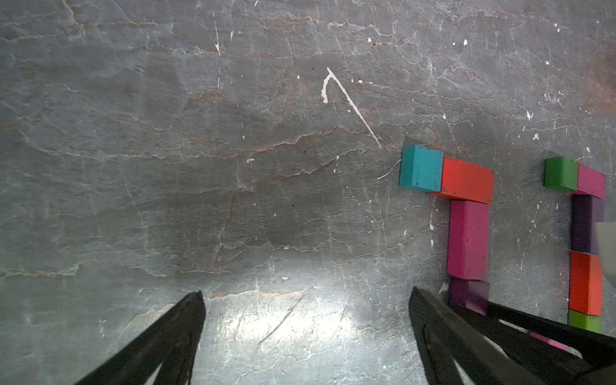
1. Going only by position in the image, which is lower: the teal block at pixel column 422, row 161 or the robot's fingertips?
the robot's fingertips
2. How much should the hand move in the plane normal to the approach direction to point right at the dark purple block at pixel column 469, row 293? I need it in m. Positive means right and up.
[0.134, -0.067]
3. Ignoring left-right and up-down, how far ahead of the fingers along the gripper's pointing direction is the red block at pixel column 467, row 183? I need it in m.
0.098
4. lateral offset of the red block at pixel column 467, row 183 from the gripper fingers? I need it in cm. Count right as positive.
13.4
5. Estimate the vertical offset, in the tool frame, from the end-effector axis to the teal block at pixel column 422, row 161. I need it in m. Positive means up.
0.028
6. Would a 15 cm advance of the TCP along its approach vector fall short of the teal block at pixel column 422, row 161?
no
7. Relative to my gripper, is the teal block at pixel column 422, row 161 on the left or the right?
right
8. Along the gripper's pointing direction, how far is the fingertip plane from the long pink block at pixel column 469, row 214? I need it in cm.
8.8
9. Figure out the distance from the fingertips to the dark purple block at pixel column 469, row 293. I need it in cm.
16.1
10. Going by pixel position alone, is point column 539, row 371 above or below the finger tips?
below
